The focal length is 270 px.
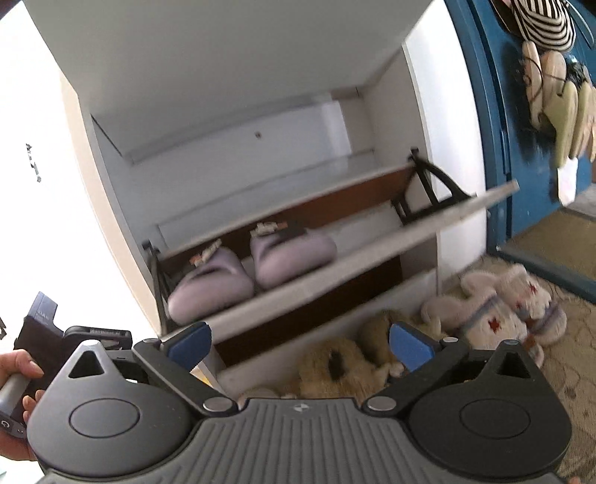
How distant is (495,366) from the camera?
6.2 centimetres

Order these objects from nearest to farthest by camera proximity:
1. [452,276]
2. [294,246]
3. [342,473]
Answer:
[342,473], [294,246], [452,276]

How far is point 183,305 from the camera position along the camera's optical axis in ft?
0.83

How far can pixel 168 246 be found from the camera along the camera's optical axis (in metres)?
0.47

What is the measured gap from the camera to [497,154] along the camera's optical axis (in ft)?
1.64

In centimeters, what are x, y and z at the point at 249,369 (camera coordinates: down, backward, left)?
(18.6, -43.3, 8.4)

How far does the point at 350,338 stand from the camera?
479 millimetres

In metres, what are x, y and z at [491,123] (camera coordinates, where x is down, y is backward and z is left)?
(-0.302, -0.462, -0.432)

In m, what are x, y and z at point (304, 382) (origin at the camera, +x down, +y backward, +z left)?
(0.199, -0.416, -0.008)

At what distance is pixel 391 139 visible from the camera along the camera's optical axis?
456 millimetres

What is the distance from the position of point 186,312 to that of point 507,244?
27.72 inches

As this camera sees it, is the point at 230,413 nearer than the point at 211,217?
Yes

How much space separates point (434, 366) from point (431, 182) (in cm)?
44.2

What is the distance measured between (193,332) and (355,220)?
0.44 metres

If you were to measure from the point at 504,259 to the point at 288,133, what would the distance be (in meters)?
0.56

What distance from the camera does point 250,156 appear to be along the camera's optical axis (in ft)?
1.53

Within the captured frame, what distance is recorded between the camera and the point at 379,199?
18.74 inches

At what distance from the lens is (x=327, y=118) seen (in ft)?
1.58

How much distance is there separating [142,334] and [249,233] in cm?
36.5

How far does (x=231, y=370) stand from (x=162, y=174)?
0.35 meters

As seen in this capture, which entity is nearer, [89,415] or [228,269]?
[89,415]

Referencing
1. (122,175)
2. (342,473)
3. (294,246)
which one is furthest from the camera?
(122,175)

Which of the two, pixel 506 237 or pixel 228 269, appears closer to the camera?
pixel 228 269
